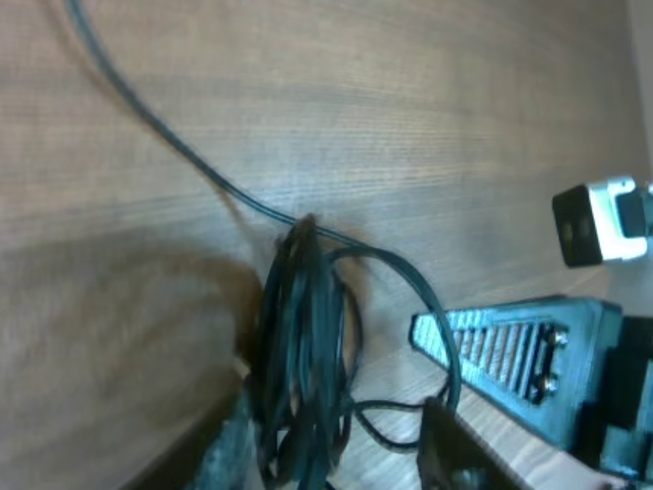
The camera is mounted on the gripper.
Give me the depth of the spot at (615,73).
Around 0.671 meters
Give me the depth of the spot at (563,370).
Around 0.208 meters
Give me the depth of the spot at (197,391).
Around 0.203 meters
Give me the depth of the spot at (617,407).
Around 0.193 meters
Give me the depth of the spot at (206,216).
Around 0.212 meters
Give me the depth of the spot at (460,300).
Around 0.346 meters
